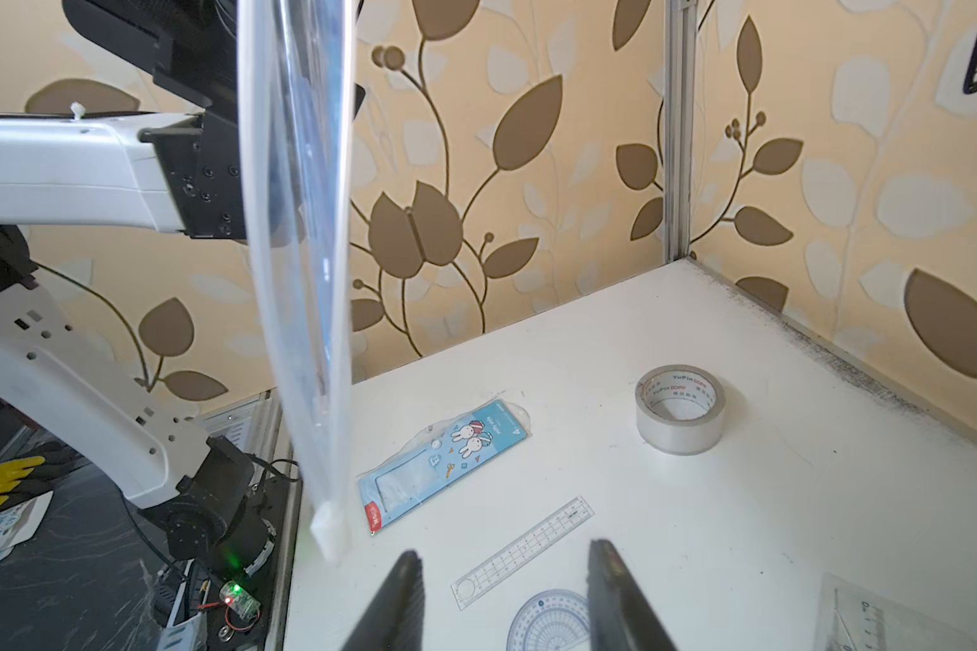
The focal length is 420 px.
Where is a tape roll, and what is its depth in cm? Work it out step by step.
Location: (682, 398)
Edges: (680, 365), (680, 454)
Apparent size = 454 - 365 = 89 px
Real size ≈ 10.1 cm
Depth = focal length · real size / apparent size = 420 · 10.1 / 89 = 47.7 cm
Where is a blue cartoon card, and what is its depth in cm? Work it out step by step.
Location: (488, 430)
Edges: (364, 507), (512, 414)
Apparent size = √((512 - 364)² + (507 - 414)²) = 175 px
Real size ≈ 21.7 cm
Depth = focal length · real size / apparent size = 420 · 21.7 / 175 = 52.1 cm
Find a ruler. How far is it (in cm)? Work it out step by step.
Location: (572, 515)
Edges: (455, 598), (587, 504)
Apparent size = √((587 - 455)² + (598 - 504)²) = 162 px
Real size ≈ 16.0 cm
Depth = focal length · real size / apparent size = 420 · 16.0 / 162 = 41.5 cm
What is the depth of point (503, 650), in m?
0.37
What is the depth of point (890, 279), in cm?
48.0
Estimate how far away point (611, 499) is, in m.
0.46
